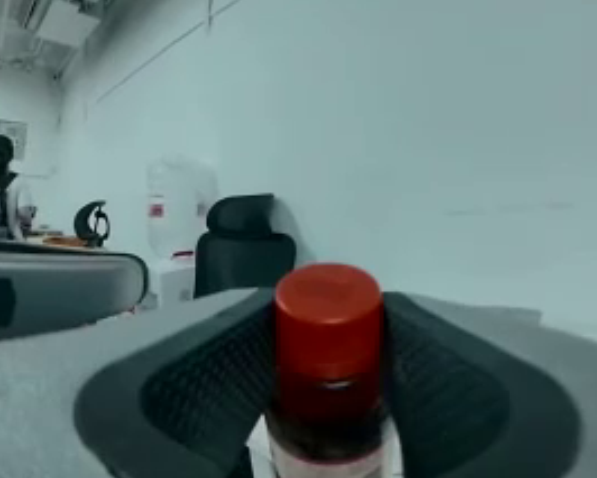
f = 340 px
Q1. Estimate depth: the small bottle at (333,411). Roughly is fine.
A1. 12 centimeters

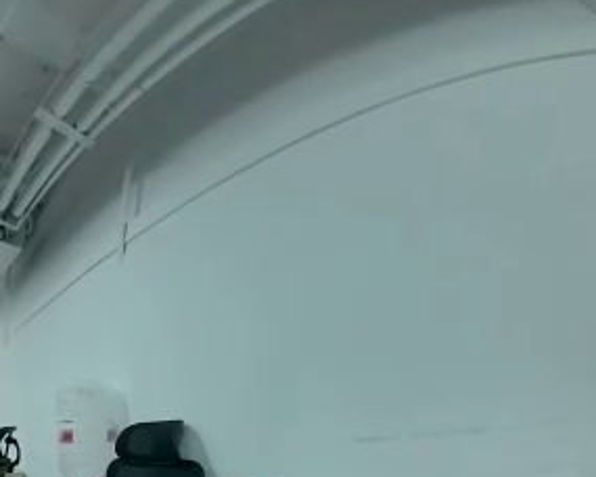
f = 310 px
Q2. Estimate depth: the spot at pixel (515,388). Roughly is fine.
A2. 60 centimeters

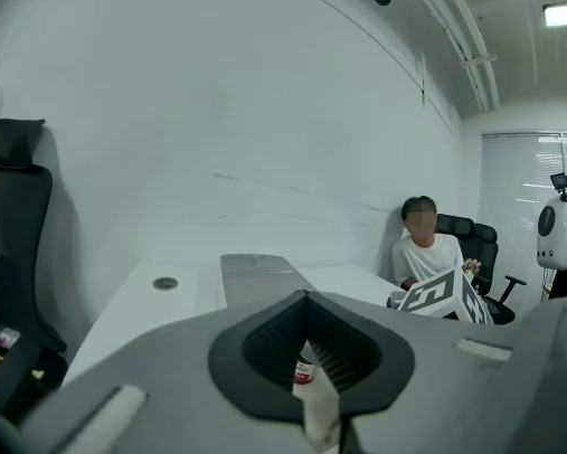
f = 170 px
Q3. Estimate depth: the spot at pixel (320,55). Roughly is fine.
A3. 52 centimeters

